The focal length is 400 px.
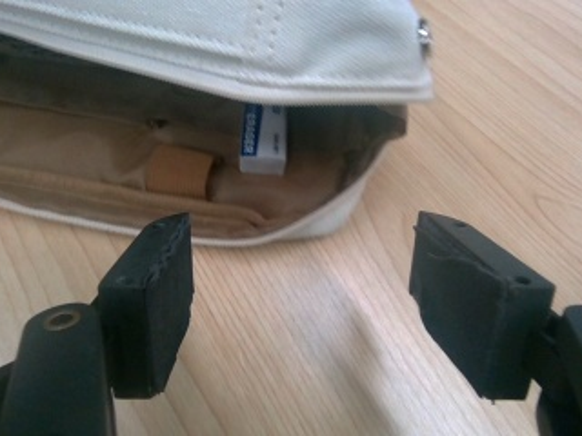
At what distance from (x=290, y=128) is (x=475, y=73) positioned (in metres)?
0.101

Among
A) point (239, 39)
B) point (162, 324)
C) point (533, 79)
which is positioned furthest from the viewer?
point (533, 79)

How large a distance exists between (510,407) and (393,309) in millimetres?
47

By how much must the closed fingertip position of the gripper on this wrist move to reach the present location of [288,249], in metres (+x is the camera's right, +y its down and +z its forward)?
(-0.004, 0.006, 0.046)

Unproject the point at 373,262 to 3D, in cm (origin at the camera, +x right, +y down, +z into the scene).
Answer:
(3.2, 1.7, 15.7)

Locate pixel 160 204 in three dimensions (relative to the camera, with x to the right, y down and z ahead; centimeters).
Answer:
(-5.3, -0.6, 15.7)

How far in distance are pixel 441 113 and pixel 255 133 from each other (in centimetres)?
9.0

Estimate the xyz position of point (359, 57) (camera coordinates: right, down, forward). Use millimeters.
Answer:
(17, -40, 100)

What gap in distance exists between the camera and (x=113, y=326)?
0.067 m

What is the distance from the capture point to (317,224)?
154 millimetres

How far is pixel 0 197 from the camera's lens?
0.159m

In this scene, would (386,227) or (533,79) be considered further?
(533,79)

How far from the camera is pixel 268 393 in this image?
136 millimetres

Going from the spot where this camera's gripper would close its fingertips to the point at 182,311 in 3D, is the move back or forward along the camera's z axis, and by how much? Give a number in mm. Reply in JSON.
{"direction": "back", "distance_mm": 24}

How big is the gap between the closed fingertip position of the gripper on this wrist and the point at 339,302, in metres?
0.047

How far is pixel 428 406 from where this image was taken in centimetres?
13.5

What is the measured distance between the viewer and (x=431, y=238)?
3.68 inches

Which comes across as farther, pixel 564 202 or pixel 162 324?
pixel 564 202

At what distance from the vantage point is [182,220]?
9.3 cm

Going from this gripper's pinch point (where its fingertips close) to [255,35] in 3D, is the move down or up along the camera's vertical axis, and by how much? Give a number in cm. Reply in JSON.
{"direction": "up", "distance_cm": 5.3}

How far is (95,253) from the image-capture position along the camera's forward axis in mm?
156

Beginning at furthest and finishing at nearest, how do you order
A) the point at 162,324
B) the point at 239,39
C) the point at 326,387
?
the point at 326,387, the point at 239,39, the point at 162,324

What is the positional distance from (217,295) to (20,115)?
129 millimetres

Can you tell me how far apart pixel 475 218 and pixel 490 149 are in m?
0.036

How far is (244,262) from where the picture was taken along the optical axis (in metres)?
0.156

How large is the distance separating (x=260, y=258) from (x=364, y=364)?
0.054m

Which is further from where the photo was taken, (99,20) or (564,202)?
(564,202)
